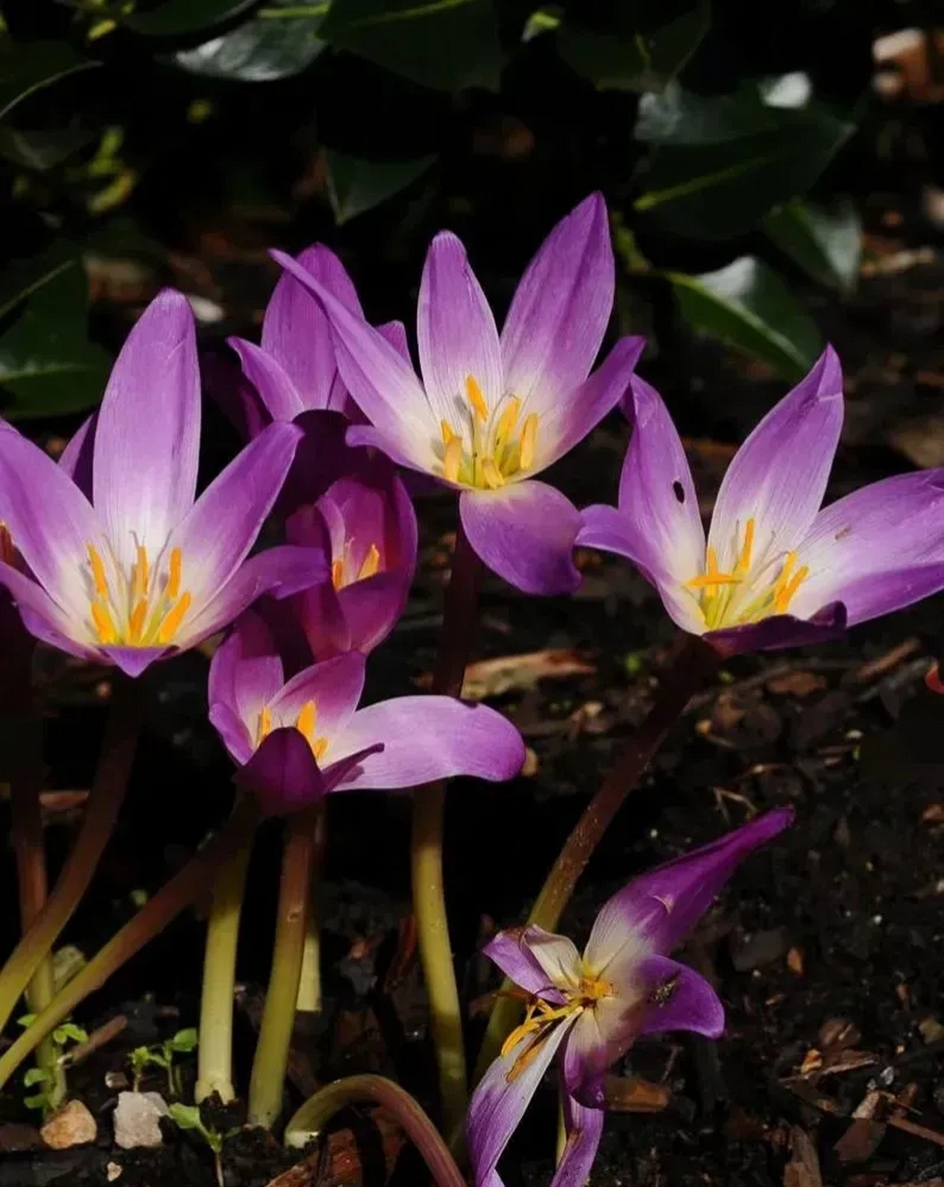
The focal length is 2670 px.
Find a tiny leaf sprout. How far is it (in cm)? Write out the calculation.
Location: (164, 1059)
Edges: (132, 1083), (196, 1034)
Size in pixels = sqrt((196 - 132)^2 + (1083 - 1034)^2) = 81 px
Actual size: about 1.5 cm
Depth = focal length * actual size / size in pixels = 2670 * 1.5 / 81 = 49.4 cm
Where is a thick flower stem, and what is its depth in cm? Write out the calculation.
Location: (435, 847)
Edges: (444, 1131), (458, 529)
Size in pixels = sqrt((458 - 444)^2 + (1131 - 529)^2) = 602 px
Actual size: about 10.7 cm
Depth = focal length * actual size / size in pixels = 2670 * 10.7 / 602 = 47.5 cm
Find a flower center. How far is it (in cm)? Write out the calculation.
Location: (746, 586)
Edges: (696, 600), (809, 568)
Size in pixels = sqrt((809 - 696)^2 + (600 - 568)^2) = 117 px
Actual size: about 2.0 cm
Depth = focal length * actual size / size in pixels = 2670 * 2.0 / 117 = 45.6 cm
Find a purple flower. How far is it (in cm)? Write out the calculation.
Location: (494, 387)
Edges: (452, 234), (498, 572)
Size in pixels = sqrt((498 - 452)^2 + (572 - 234)^2) = 341 px
Actual size: about 5.9 cm
Depth = focal length * actual size / size in pixels = 2670 * 5.9 / 341 = 46.2 cm
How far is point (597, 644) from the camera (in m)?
0.699
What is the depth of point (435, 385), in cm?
46.6
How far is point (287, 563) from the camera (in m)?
0.425
